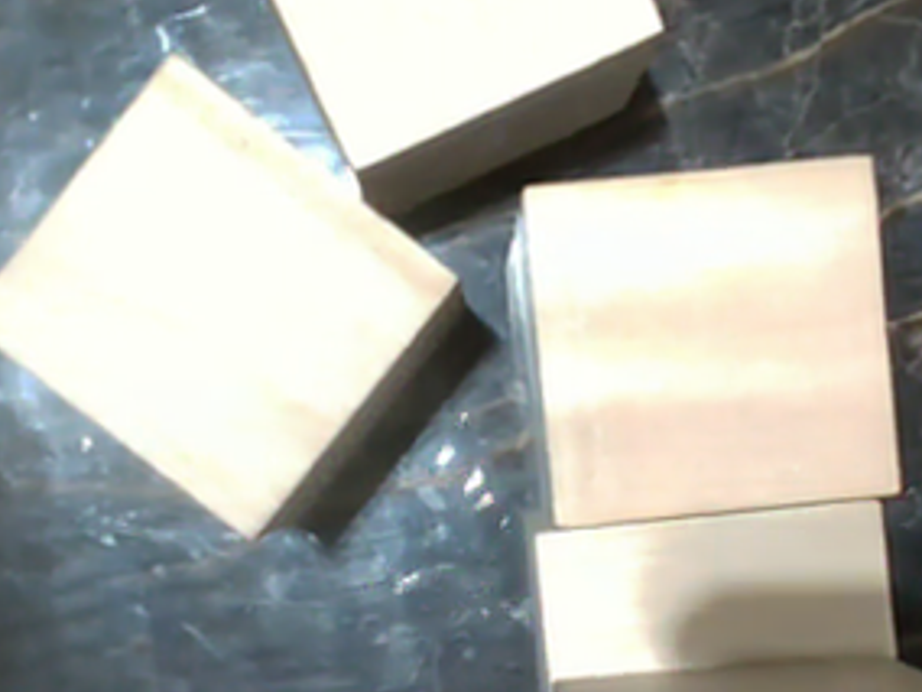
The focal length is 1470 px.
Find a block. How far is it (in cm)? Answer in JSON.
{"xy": [212, 300], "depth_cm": 26.2}
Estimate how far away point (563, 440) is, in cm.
26.9
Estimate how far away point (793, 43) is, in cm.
32.1
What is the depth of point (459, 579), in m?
0.329
